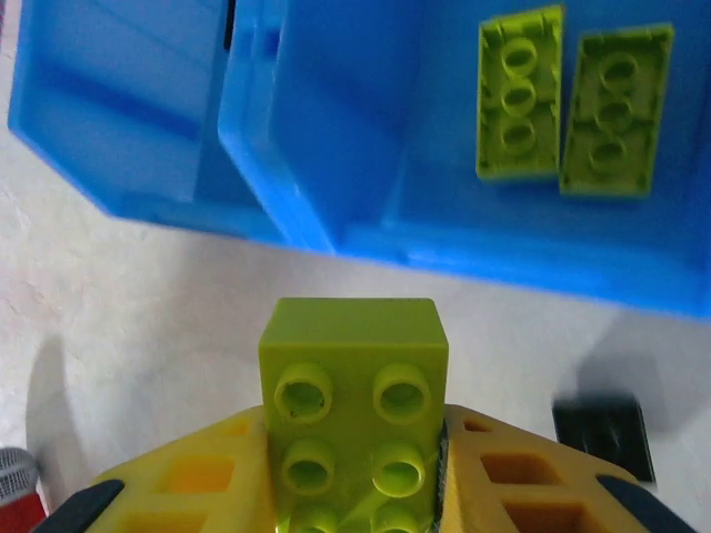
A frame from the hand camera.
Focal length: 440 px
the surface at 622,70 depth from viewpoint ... 17.2cm
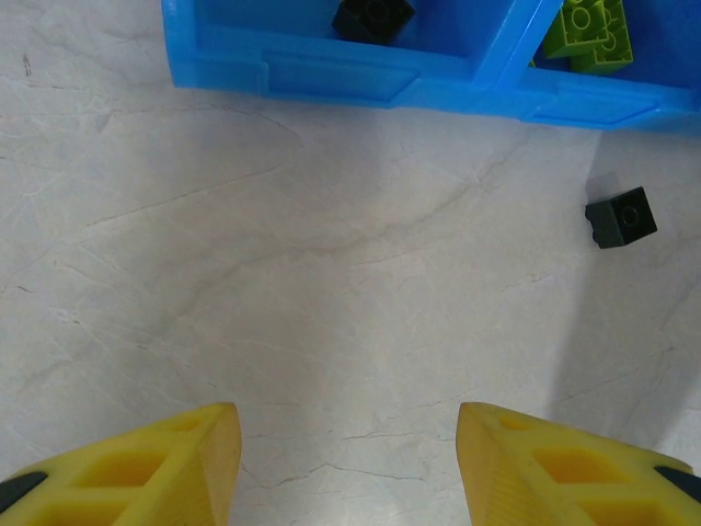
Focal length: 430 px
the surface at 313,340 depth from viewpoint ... 23.6cm
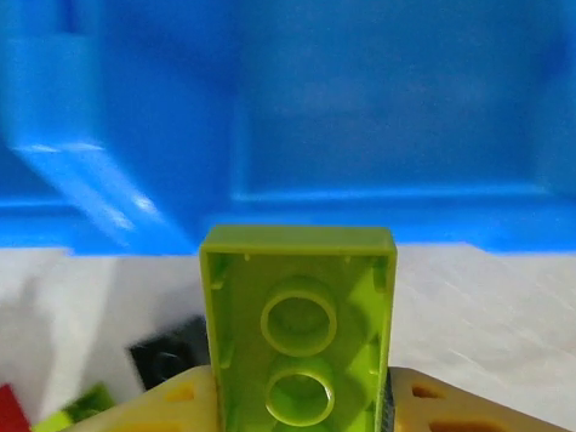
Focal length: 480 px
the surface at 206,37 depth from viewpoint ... 17.9cm
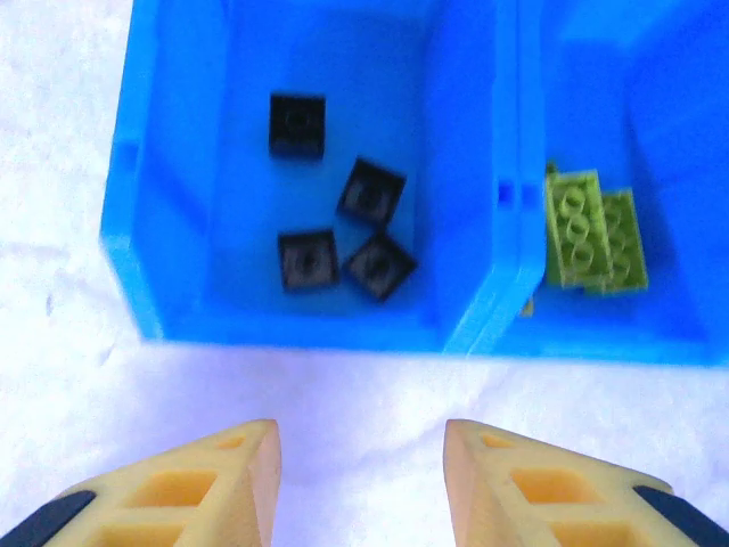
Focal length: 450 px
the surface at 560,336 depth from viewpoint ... 23.1cm
